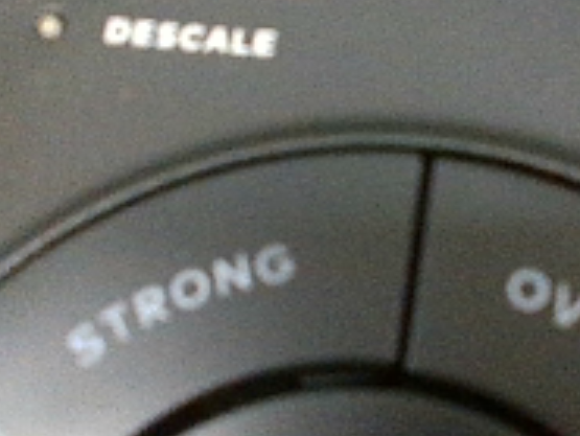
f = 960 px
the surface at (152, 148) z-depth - 61 mm
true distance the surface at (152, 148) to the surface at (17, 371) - 15 mm
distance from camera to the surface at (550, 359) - 52 mm
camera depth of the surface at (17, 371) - 57 mm
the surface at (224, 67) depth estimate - 62 mm
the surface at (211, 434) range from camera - 54 mm
